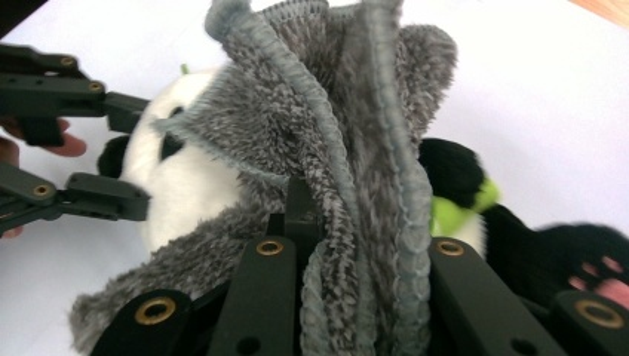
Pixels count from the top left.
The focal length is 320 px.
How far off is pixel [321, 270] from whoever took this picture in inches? 3.0
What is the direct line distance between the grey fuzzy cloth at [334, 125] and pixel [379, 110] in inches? 0.5
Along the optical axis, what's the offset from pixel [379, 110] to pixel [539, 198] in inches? 5.0
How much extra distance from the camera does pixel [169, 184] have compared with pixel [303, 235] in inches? 2.9
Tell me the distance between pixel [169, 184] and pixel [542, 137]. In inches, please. 9.2
